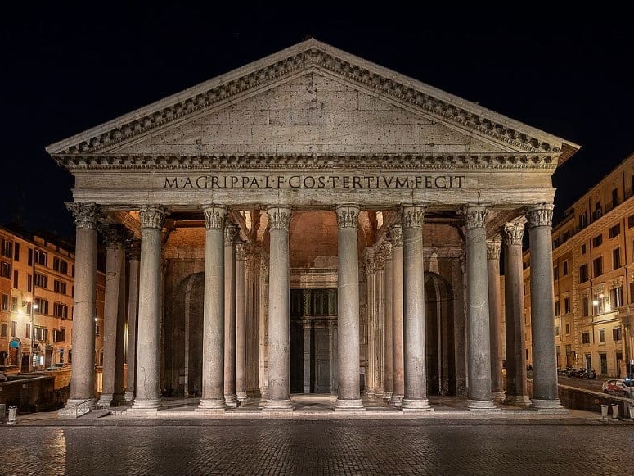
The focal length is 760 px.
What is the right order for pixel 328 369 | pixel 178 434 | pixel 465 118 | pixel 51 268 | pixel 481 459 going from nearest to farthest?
pixel 481 459 < pixel 178 434 < pixel 465 118 < pixel 328 369 < pixel 51 268

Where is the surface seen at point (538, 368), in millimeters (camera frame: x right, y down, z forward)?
(8097, 4750, 27875)

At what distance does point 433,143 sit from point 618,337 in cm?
3543

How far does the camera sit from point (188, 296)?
1536 inches

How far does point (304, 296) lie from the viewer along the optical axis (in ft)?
134

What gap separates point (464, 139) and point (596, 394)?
10.7m

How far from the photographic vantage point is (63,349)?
72.8 metres

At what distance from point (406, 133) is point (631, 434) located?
12.8 meters

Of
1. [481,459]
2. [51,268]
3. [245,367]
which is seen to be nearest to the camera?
[481,459]

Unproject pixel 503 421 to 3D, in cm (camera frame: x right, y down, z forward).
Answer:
(627, 616, 2567)

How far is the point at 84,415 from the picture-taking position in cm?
2728

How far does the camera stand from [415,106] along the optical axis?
28.3 meters

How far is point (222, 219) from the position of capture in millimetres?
28334

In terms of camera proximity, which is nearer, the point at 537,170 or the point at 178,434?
the point at 178,434

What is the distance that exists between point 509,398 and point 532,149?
416 inches

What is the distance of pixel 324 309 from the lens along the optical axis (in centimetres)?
4072

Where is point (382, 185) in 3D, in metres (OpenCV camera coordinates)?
(2.42, -1.94, 28.30)

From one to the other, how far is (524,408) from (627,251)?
2993 cm

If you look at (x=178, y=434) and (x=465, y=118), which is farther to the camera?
(x=465, y=118)

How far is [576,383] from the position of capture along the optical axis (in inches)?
2015

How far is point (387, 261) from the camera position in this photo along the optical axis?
113 feet

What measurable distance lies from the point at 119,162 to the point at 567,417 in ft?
60.1
